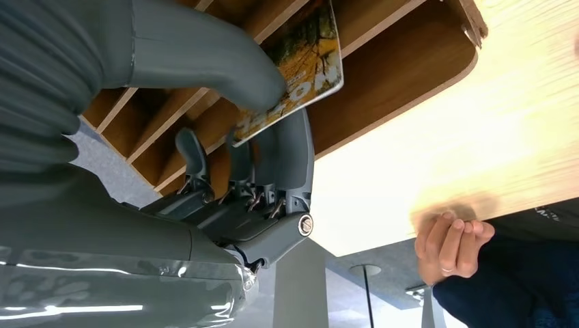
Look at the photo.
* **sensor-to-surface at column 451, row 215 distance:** 0.348 m
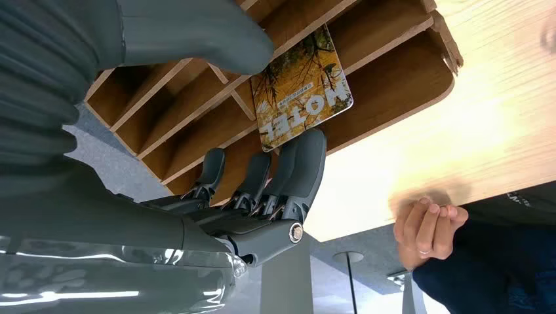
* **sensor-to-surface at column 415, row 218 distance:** 0.347 m
